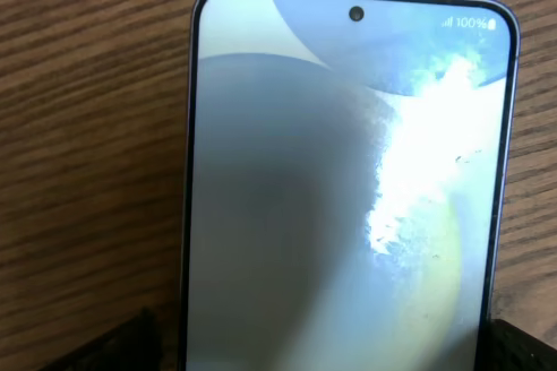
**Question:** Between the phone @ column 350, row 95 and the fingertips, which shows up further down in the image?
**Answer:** the fingertips

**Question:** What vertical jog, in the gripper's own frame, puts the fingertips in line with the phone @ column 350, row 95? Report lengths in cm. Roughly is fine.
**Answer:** 6 up

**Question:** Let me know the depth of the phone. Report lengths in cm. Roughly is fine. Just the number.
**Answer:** 8

